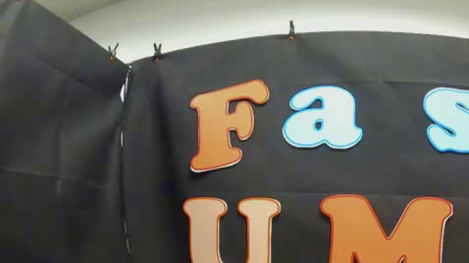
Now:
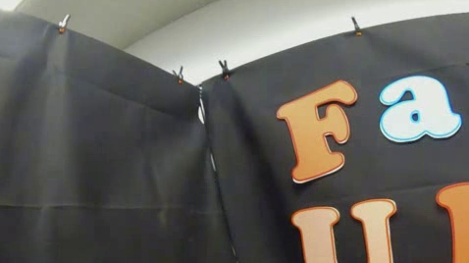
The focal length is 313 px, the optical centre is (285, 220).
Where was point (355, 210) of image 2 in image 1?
[242, 206]
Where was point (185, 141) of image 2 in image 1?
[99, 116]
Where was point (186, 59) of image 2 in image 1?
[125, 37]
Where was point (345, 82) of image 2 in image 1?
[261, 82]
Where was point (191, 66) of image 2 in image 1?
[127, 44]
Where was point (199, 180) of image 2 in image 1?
[104, 155]
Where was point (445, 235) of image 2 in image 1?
[324, 242]
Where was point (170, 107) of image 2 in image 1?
[93, 81]
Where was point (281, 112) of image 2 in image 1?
[194, 101]
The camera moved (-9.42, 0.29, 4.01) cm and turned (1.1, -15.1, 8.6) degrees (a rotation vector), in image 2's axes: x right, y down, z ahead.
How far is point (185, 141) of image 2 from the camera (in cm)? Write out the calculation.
Match in image 1: (99, 116)
Lens distortion: too large to triangulate
Estimated depth ~ 100.9 cm
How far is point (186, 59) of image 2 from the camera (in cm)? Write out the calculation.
Match in image 1: (125, 37)
Lens distortion: too large to triangulate
Estimated depth ~ 126.4 cm
